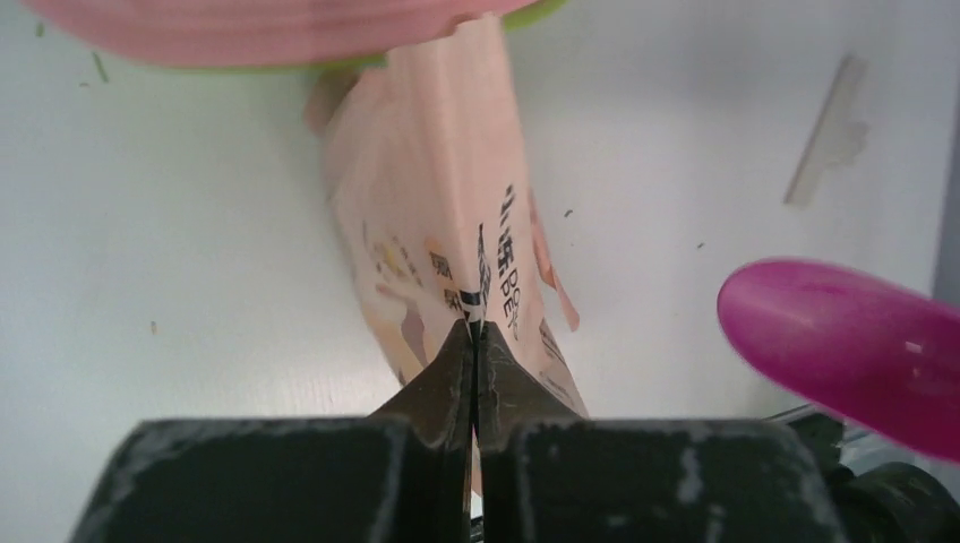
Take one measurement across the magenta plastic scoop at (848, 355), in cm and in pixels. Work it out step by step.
Actual size ≈ 5.6 cm
Edges: (826, 407), (881, 280)
Apparent size = √((881 − 826)² + (407 − 280)²) = 138 px
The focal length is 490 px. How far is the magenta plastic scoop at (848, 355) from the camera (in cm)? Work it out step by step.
Distance from the camera = focal length × actual size ÷ apparent size = 490 × 5.6 ÷ 138 = 19.9 cm
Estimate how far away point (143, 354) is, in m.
0.29
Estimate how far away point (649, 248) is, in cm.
41.1
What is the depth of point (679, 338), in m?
0.44
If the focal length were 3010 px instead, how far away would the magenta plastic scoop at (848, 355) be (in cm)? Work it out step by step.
Distance from the camera = focal length × actual size ÷ apparent size = 3010 × 5.6 ÷ 138 = 122.1 cm
